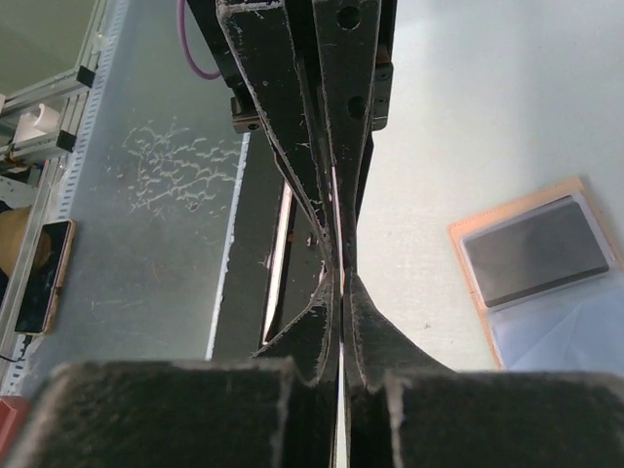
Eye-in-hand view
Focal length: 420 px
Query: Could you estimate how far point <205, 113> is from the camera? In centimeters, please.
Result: 55.6cm
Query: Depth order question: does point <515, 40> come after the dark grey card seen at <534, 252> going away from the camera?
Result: yes
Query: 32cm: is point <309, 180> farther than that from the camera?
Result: no
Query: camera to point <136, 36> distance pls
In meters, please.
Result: 0.719m
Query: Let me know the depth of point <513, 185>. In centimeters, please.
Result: 32.1cm
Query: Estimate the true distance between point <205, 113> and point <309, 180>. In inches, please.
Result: 17.0in
